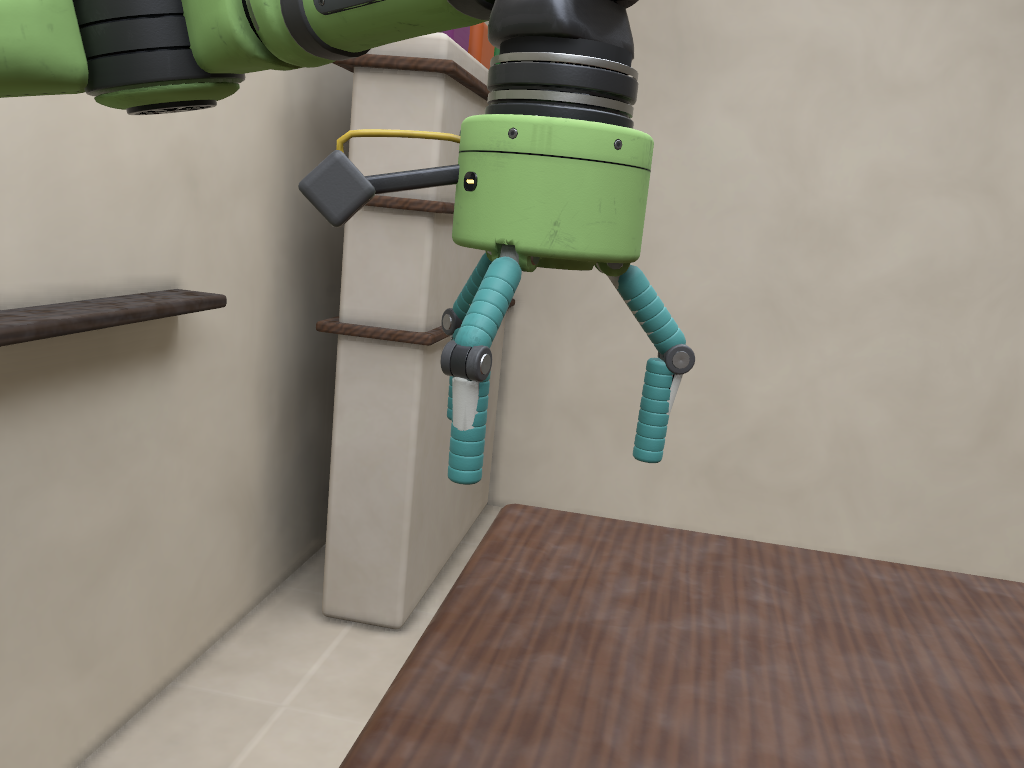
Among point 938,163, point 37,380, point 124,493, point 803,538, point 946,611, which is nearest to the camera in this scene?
point 946,611

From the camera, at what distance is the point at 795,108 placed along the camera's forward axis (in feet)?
10.413

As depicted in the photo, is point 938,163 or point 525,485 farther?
point 525,485

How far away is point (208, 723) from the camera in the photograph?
6.560 feet

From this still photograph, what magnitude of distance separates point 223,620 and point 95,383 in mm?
940

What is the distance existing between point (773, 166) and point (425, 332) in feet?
5.371

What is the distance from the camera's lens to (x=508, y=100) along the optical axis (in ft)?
1.150

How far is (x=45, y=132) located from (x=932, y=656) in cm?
153.4

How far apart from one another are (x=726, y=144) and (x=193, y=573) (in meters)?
2.363

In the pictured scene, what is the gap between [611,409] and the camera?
11.472 ft

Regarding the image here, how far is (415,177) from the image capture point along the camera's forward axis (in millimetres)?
364

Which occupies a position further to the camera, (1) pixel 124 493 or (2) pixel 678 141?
(2) pixel 678 141

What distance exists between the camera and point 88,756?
1845 mm

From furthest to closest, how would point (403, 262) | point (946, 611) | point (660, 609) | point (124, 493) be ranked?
point (403, 262) → point (124, 493) → point (946, 611) → point (660, 609)

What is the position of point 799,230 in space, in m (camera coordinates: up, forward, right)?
(0.575, 3.245, 1.078)

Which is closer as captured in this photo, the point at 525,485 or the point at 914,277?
the point at 914,277

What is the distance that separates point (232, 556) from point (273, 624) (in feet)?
0.822

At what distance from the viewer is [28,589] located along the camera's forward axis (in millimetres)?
1593

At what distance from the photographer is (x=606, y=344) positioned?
11.333ft

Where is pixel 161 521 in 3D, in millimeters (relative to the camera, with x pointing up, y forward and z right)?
(-319, 2007, -813)

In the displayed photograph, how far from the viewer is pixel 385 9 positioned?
0.403 m

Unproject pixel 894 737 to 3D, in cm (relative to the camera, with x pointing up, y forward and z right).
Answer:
(-27.7, 67.8, 30.0)

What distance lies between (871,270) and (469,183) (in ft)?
10.472
